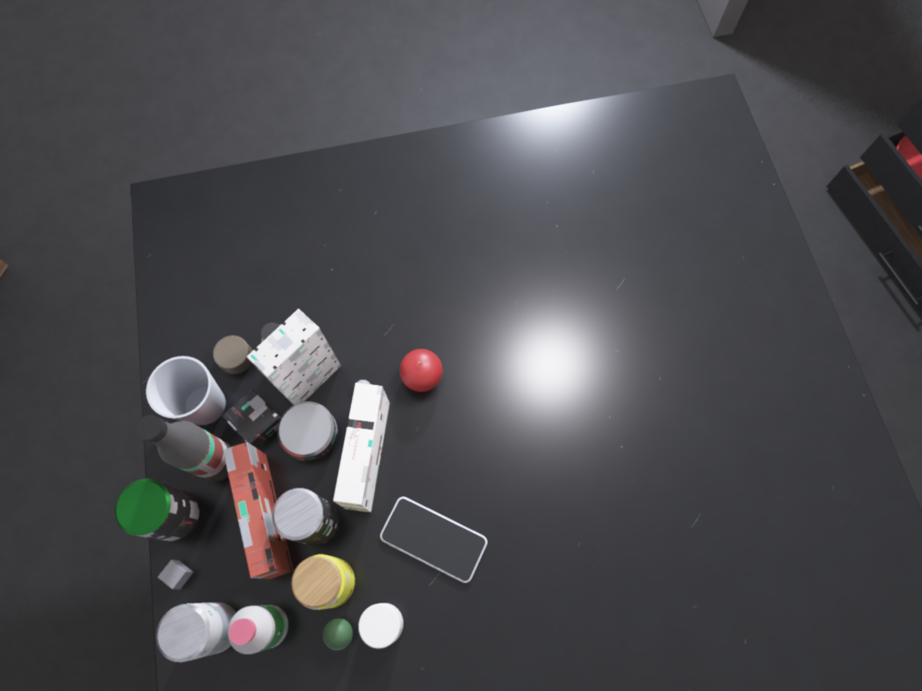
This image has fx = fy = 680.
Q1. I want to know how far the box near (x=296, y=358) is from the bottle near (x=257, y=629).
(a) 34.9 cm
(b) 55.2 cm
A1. a

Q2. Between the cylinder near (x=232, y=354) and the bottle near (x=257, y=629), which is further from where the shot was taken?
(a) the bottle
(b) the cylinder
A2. b

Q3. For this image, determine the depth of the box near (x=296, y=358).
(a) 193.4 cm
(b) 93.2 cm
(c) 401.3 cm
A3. b

